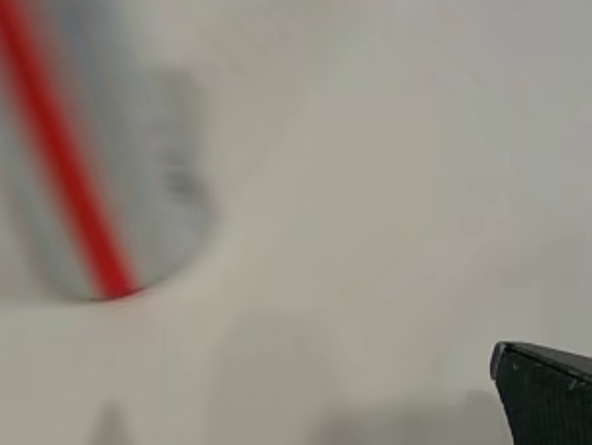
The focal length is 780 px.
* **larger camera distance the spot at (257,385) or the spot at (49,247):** the spot at (49,247)
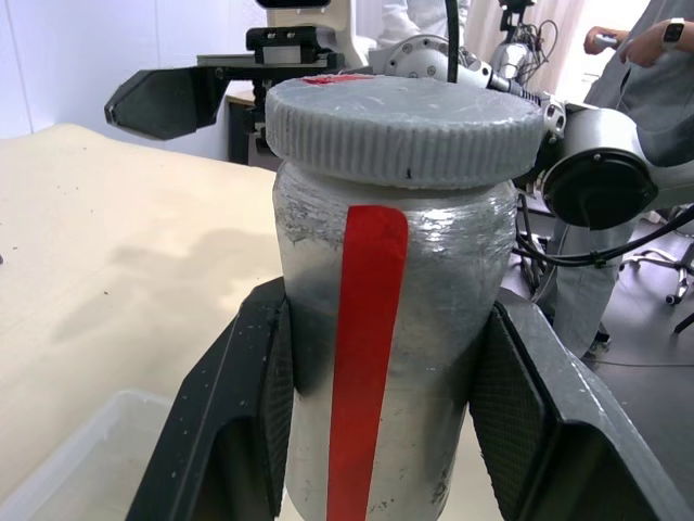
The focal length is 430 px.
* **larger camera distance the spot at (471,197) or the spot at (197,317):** the spot at (197,317)
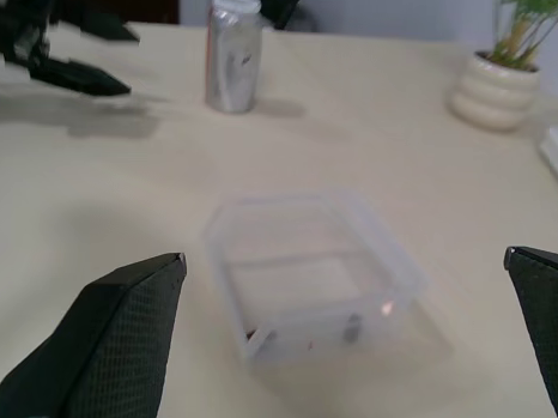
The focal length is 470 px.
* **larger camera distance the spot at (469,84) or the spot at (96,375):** the spot at (469,84)
